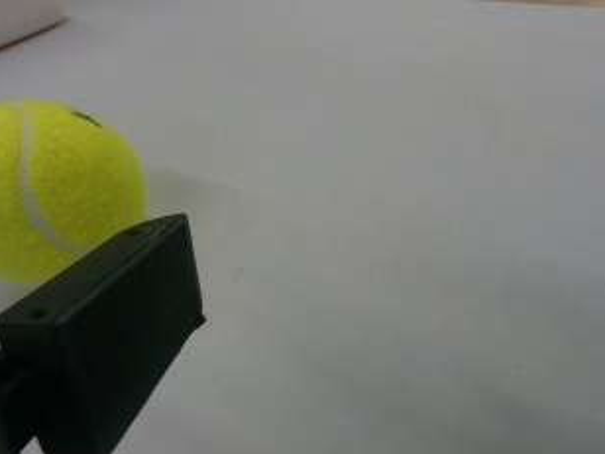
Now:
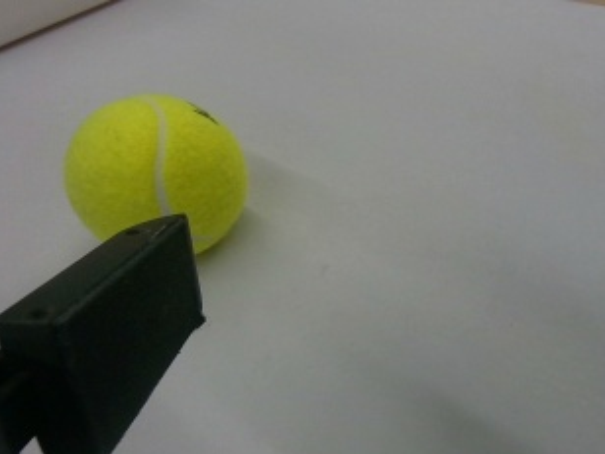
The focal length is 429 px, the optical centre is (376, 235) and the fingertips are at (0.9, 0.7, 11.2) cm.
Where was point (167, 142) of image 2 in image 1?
[33, 144]
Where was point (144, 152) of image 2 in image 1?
[2, 156]
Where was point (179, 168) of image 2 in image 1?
[49, 171]
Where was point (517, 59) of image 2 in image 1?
[435, 57]
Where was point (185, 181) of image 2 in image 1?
[58, 186]
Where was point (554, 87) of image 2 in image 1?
[474, 79]
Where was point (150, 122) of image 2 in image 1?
[10, 124]
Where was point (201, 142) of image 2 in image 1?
[76, 143]
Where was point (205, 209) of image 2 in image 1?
[89, 217]
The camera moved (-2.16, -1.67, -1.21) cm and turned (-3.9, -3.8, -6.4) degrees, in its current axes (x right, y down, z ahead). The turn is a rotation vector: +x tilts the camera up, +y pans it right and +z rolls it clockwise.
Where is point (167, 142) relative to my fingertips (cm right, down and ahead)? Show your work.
In image 1: (33, 144)
Lens distortion: small
Corrected for the turn = (33, 144) rotated by (3.9, 3.8, 6.4) degrees = (85, 83)
Parallax in x = 85 - 167 = -82 px
Pixels from centre = 85 - 376 = -291 px
Depth = (focal length * move right - pixels from centre * move ahead) / parallax = (429 * (-2.16) - (-291) * (-1.21)) / (-82) = (-926.64 - 352.11) / (-82) = -1278.75 / (-82) = 15.6 cm
Right of the camera = (x - centre x) * depth / focal length = (167 - 376) * 15.6 / 429 = -7.6 cm
Down from the camera = (y - centre y) * depth / focal length = (142 - 235) * 15.6 / 429 = -3.4 cm
From the fingertips = (right, down, depth) - fingertips = (-7.6, -3.4, 15.6) - (0.9, 0.7, 11.2) = (-8.5, -4.1, 4.4) cm
Is that point where the fingertips would close? no
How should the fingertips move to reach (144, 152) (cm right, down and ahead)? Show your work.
In image 1: (2, 156)
Lens distortion: small
Corrected for the turn = (2, 156) rotated by (3.9, 3.8, 6.4) degrees = (55, 92)
Parallax in x = 55 - 144 = -89 px
Pixels from centre = 55 - 376 = -321 px
Depth = (focal length * move right - pixels from centre * move ahead) / parallax = (429 * (-2.16) - (-321) * (-1.21)) / (-89) = (-926.64 - 388.41) / (-89) = -1315.05 / (-89) = 14.8 cm
Right of the camera = (x - centre x) * depth / focal length = (144 - 376) * 14.8 / 429 = -8.0 cm
Down from the camera = (y - centre y) * depth / focal length = (152 - 235) * 14.8 / 429 = -2.9 cm
From the fingertips = (right, down, depth) - fingertips = (-8.0, -2.9, 14.8) - (0.9, 0.7, 11.2) = (-8.9, -3.6, 3.6) cm
Is that point where the fingertips would close? no
